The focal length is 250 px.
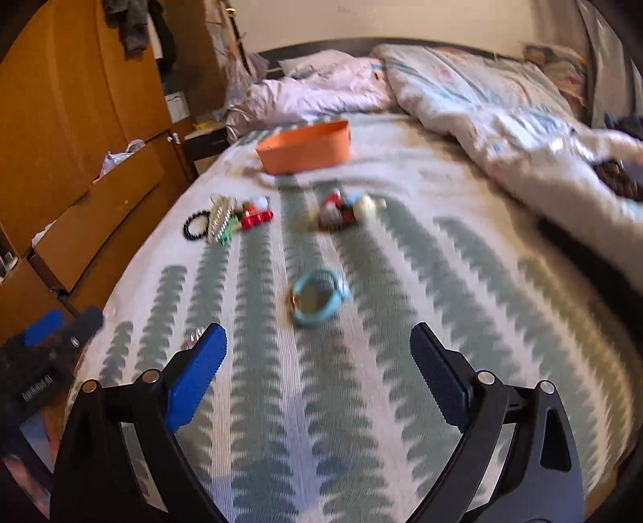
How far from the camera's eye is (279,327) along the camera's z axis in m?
0.233

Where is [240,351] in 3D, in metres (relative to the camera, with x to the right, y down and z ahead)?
(-0.073, 0.089, 0.219)

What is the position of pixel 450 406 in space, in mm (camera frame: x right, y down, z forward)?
(47, 52, 67)

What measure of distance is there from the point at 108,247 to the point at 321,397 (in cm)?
104.8

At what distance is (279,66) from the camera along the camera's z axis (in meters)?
1.268

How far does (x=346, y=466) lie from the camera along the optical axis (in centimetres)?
12.6

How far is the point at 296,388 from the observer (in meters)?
0.181

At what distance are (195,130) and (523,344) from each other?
194.3 centimetres

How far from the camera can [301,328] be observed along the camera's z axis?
0.739ft

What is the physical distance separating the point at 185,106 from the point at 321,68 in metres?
1.159

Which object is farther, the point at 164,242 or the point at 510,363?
the point at 164,242

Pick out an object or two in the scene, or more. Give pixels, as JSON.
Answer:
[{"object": "light-blue plastic bangle", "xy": [319, 297]}]

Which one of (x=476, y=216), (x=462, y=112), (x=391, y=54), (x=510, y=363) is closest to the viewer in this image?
(x=510, y=363)

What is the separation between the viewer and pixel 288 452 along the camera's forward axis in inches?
5.50

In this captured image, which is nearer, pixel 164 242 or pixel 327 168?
pixel 164 242

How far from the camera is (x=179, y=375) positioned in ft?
0.231

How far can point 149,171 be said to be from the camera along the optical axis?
96.4cm

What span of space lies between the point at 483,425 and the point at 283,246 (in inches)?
11.64
